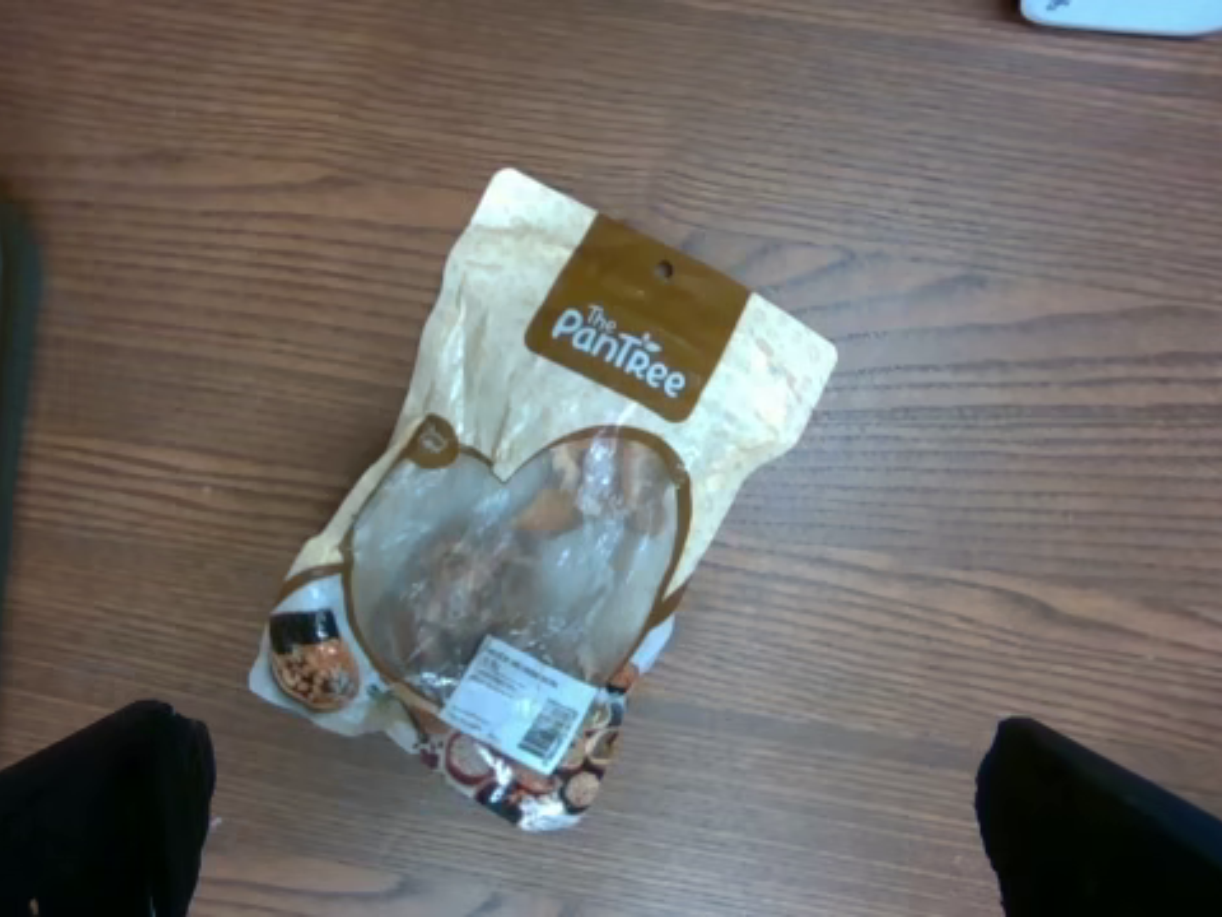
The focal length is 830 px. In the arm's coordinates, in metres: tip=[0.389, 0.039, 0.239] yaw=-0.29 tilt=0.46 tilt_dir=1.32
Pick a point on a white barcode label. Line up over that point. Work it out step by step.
White barcode label: pixel (518, 704)
Spot straight below the gripper: (592, 552)
Gap right in the picture ≈ -0.027 m
Gap up in the picture ≈ -0.057 m
Picture right, in the arm's axes = (cos(yaw), sin(yaw)) = (cos(-0.29), sin(-0.29)) = (0.958, -0.286)
Picture up, in the arm's axes = (-sin(yaw), cos(yaw)) = (0.286, 0.958)
Move = gap right · picture right + gap up · picture up = -0.027 · (0.958, -0.286) + (-0.057) · (0.286, 0.958) = (-0.042, -0.047) m
Goal = tip + move = (0.389, 0.039) + (-0.042, -0.047) = (0.347, -0.008) m
Length of the move = √((-0.042)² + (-0.047)²) = 0.063 m
Lined up already (within 0.02 m)? 0.063 ≥ 0.02, so no
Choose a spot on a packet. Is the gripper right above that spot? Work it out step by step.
Packet: pixel (619, 380)
Spot straight below the gripper: (592, 552)
Gap right in the picture ≈ 0.009 m
Gap up in the picture ≈ 0.064 m
Picture right, in the arm's axes = (cos(yaw), sin(yaw)) = (cos(-0.29), sin(-0.29)) = (0.958, -0.286)
Picture up, in the arm's axes = (-sin(yaw), cos(yaw)) = (0.286, 0.958)
Move = gap right · picture right + gap up · picture up = 0.009 · (0.958, -0.286) + 0.064 · (0.286, 0.958) = (0.027, 0.059) m
Goal = tip + move = (0.389, 0.039) + (0.027, 0.059) = (0.416, 0.098) m
Length of the move = √(0.027² + 0.059²) = 0.065 m
Lined up (within 0.02 m)? 0.065 ≥ 0.02, so no
